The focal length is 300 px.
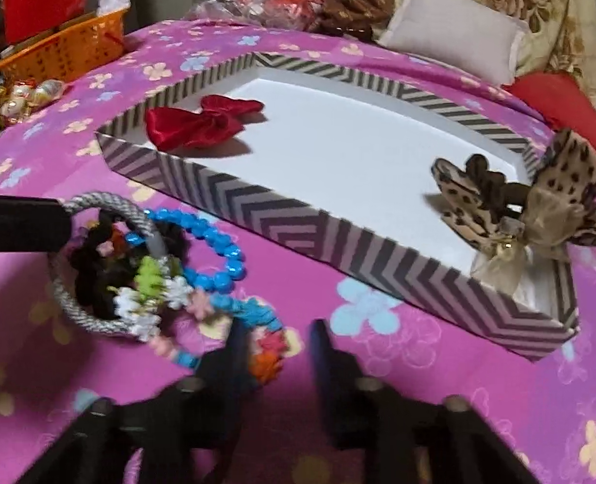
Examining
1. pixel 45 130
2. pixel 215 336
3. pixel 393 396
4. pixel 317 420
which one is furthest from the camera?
pixel 45 130

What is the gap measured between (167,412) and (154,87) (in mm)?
395

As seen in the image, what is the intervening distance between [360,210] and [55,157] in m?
0.295

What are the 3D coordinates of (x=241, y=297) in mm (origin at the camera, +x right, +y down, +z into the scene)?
(-27, 27, 138)

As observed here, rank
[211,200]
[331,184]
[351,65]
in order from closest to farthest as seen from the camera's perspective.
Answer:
1. [211,200]
2. [331,184]
3. [351,65]

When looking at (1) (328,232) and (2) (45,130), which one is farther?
(2) (45,130)

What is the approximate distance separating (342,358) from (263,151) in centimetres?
16.9

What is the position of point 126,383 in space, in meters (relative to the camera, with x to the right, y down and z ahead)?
(-0.075, 0.063, 0.104)

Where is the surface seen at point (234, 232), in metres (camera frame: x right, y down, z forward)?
(-0.035, -0.005, 0.165)

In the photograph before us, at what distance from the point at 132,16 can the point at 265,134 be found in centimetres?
147.2

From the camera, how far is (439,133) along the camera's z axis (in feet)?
0.871

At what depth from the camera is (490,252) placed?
0.498 ft

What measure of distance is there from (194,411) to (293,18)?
96.4cm

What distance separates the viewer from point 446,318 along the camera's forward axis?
5.24 inches

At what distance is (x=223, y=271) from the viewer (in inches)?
5.62

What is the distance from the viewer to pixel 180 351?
111mm

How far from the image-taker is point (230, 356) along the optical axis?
9.2 cm

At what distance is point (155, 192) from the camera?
18.4 cm

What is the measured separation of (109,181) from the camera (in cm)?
19.2

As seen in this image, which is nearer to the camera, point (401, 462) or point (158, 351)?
point (401, 462)

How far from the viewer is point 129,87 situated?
0.330 meters

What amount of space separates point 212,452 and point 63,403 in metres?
0.077

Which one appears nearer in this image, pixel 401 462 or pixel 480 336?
pixel 401 462
